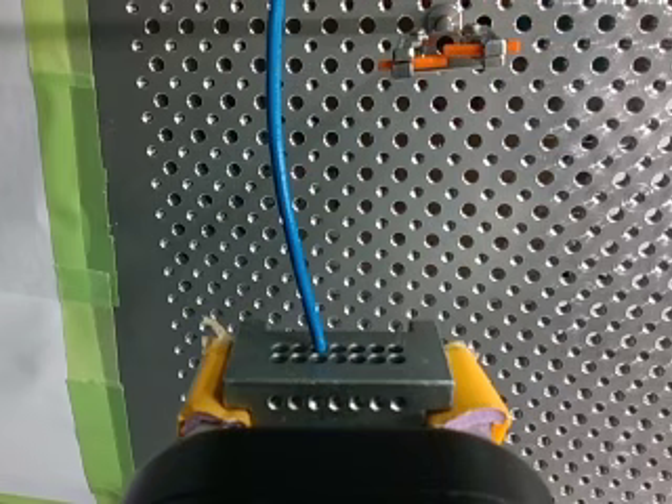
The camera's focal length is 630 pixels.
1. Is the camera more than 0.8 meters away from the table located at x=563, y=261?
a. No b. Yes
a
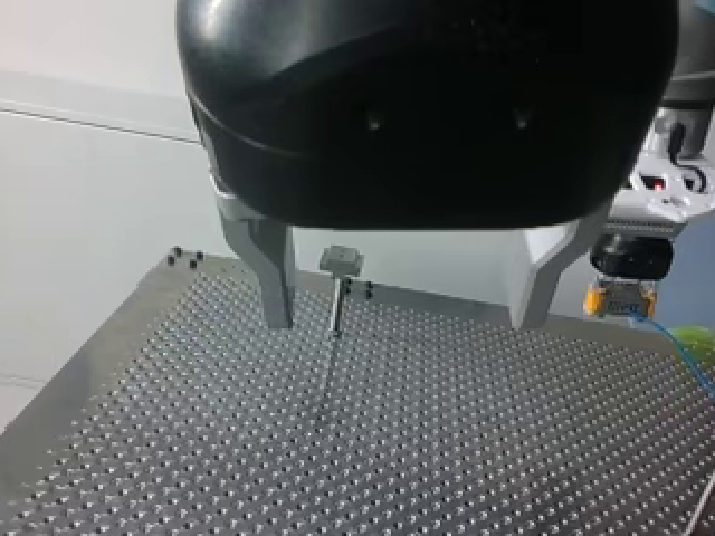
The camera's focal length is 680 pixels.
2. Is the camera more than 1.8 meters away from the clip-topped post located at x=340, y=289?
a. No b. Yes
a
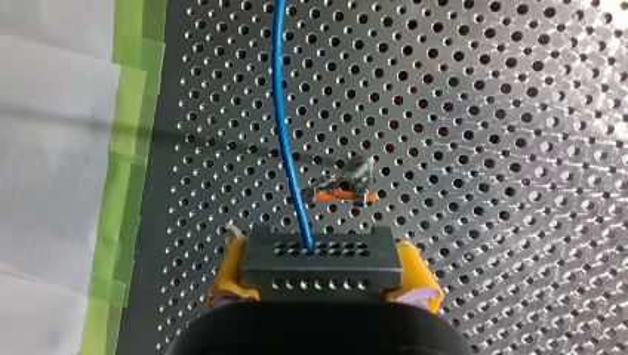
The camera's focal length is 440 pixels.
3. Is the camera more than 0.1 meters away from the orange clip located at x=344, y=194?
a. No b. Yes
b
